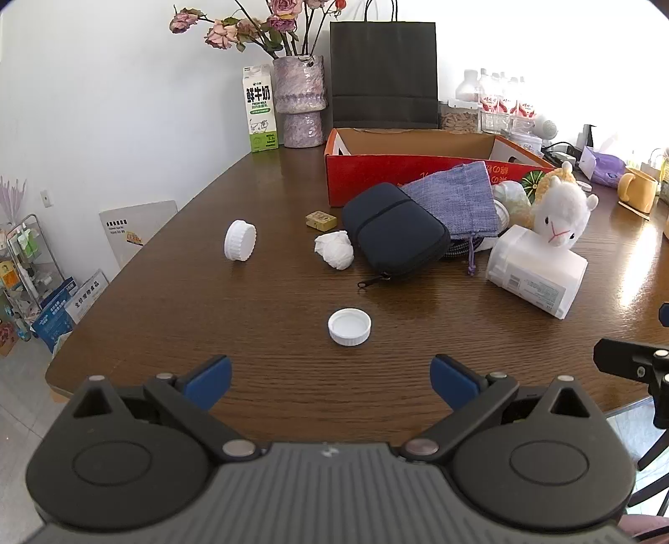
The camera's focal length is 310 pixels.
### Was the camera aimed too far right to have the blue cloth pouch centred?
No.

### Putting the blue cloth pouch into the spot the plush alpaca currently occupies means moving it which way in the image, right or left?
Right.

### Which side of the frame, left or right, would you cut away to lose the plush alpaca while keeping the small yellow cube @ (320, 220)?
Right.

